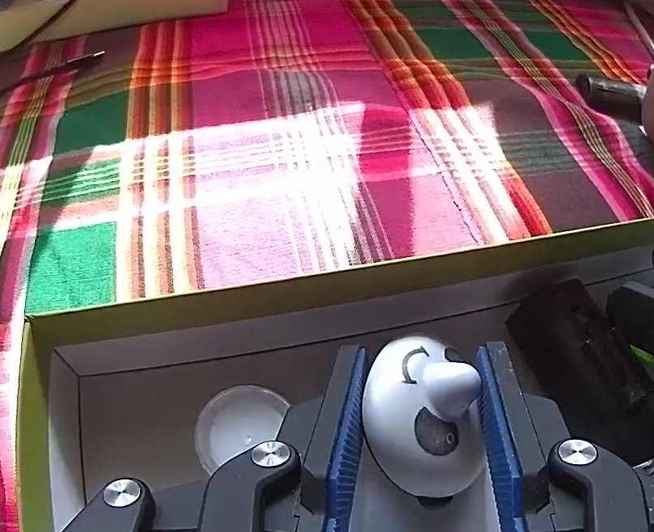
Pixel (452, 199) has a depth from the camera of seven inches.
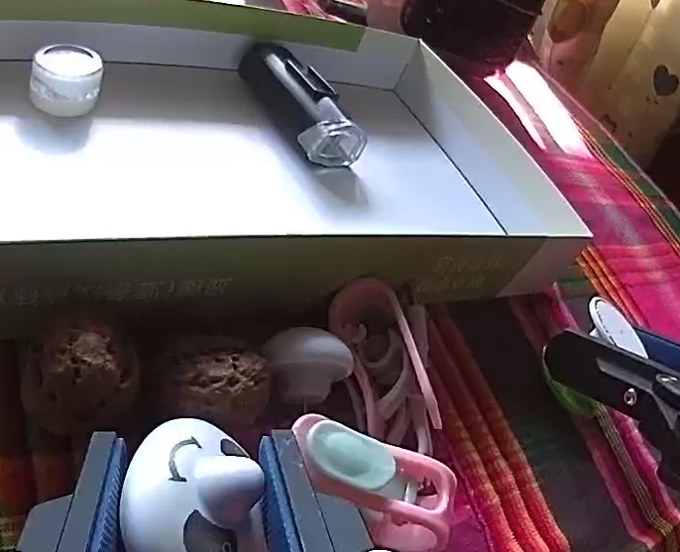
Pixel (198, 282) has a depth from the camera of six inches.
